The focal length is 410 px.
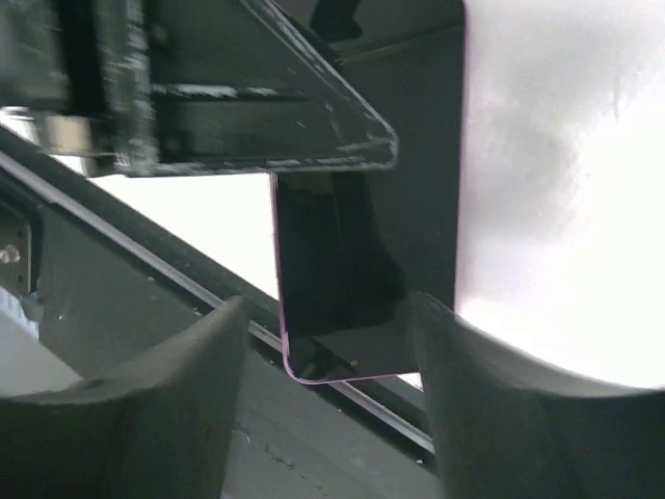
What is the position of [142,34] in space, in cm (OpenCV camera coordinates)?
(-5.0, -5.8, 10.5)

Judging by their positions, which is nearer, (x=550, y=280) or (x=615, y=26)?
(x=615, y=26)

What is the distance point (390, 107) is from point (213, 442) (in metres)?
0.12

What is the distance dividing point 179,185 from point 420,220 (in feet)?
0.46

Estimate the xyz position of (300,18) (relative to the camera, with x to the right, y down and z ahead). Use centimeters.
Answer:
(-1.3, -9.2, 15.6)

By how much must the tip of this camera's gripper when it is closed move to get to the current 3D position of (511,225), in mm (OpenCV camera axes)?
(71, -29, 8)

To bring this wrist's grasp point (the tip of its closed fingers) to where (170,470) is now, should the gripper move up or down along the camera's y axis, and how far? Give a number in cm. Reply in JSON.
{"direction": "down", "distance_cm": 2.4}

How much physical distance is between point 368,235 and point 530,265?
0.219 ft

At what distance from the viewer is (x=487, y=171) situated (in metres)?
0.15

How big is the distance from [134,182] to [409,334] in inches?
7.24

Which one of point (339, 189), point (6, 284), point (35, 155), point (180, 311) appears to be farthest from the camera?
point (6, 284)

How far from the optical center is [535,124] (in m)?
0.14

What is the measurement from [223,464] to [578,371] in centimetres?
14.0

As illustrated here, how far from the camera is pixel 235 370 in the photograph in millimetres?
127

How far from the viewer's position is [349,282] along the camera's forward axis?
144mm

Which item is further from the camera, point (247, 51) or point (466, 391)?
point (247, 51)

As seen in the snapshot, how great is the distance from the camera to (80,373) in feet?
1.03

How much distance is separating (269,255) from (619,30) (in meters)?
0.17

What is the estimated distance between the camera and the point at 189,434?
3.46 inches

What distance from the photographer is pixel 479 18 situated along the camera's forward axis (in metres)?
0.14

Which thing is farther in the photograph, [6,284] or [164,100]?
[6,284]

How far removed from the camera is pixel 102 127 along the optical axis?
105mm

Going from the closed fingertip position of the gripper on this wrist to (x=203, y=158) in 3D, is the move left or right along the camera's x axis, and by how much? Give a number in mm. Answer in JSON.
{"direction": "left", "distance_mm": 37}

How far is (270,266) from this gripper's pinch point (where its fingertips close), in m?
0.07

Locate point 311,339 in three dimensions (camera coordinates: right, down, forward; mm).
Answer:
(-8, 30, 144)

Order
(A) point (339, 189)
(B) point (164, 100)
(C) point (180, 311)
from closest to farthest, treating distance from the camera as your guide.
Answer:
(B) point (164, 100), (A) point (339, 189), (C) point (180, 311)

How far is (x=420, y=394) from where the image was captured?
7.88 inches
